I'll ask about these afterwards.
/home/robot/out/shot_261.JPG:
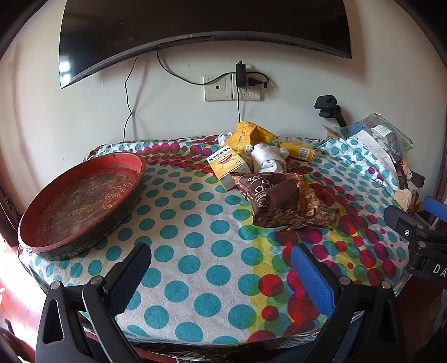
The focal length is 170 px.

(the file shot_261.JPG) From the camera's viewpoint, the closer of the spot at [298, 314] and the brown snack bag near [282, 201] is the spot at [298, 314].
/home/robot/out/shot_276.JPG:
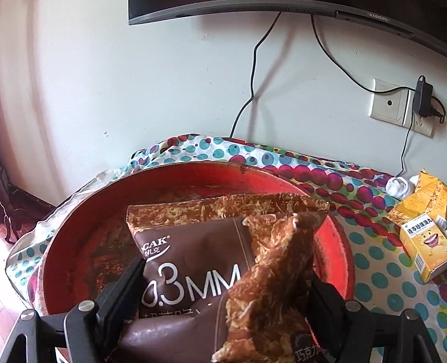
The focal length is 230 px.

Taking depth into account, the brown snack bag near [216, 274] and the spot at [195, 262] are 1cm apart.
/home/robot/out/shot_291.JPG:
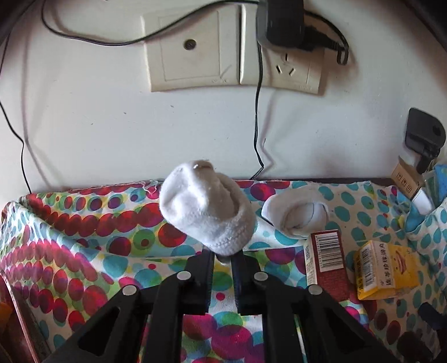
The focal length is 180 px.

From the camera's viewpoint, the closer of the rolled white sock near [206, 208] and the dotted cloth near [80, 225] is the rolled white sock.
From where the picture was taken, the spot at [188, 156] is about 21cm away.
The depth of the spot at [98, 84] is 13cm.
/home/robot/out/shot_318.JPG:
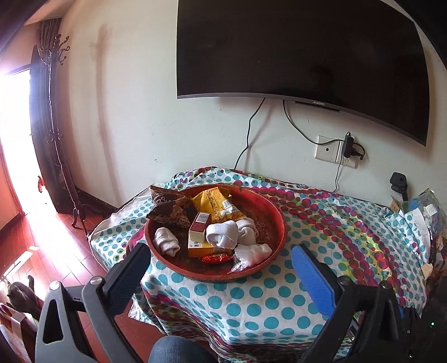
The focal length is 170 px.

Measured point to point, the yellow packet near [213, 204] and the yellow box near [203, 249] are 13cm apart.
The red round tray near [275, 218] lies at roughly 42cm from the camera.
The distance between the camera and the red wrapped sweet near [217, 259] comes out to 31cm.
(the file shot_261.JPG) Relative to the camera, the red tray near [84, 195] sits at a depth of 29cm.
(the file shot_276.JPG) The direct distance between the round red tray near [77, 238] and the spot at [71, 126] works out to 72cm.
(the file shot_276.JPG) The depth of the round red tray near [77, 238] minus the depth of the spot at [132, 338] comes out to 17cm.
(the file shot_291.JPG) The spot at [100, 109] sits 15cm from the camera.
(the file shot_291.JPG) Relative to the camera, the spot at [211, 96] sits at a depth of 16cm.
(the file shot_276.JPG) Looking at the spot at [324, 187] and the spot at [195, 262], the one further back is the spot at [324, 187].
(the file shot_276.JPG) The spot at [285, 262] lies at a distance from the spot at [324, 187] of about 33cm.
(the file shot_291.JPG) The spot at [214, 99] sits 17cm from the camera.
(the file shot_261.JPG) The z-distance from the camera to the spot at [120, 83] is 43cm.
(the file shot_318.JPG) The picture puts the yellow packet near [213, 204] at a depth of 42cm.
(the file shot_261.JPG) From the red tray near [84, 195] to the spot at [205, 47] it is 52cm.
